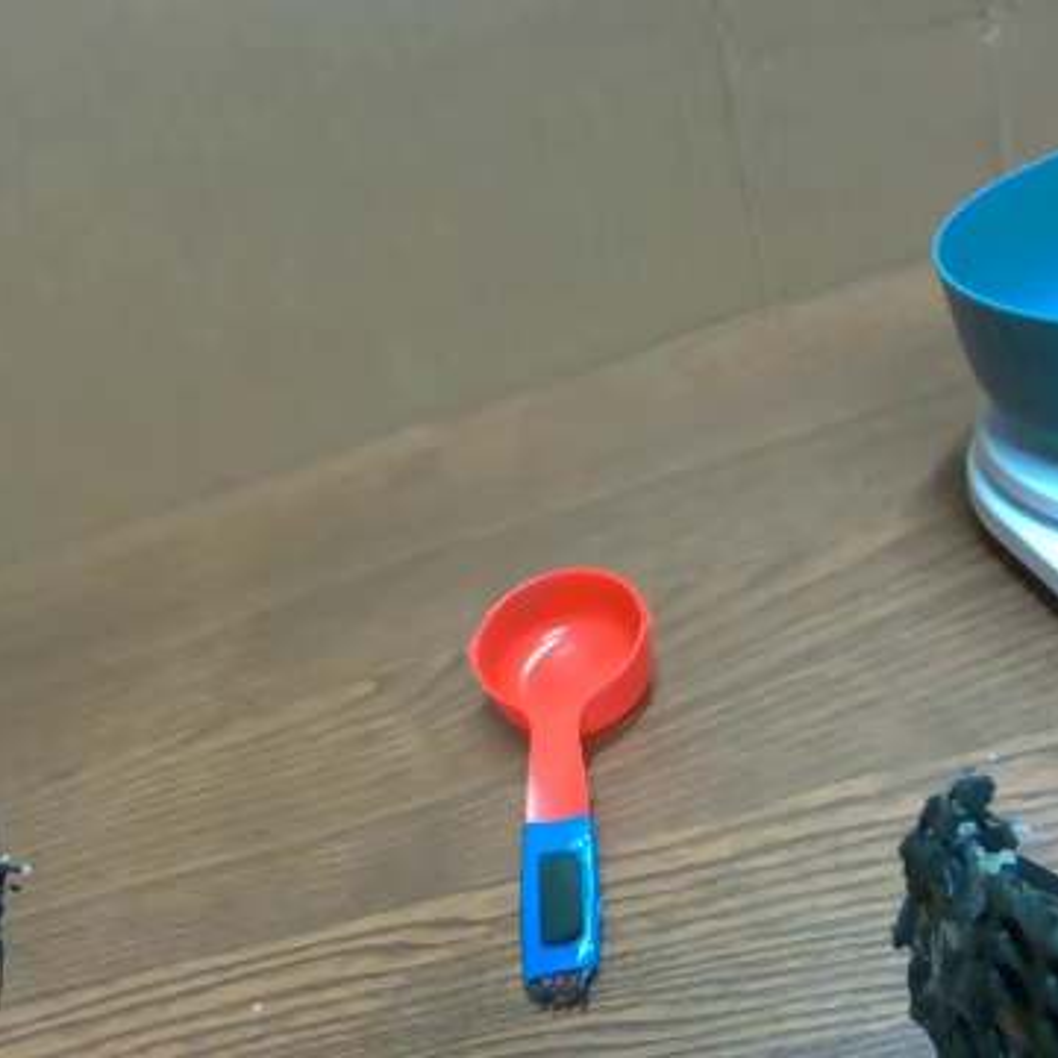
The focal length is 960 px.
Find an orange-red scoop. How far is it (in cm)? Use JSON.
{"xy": [559, 648], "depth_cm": 35.4}
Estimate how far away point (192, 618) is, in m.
0.51
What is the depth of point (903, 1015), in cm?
22.5
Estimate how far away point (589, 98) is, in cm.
53.0
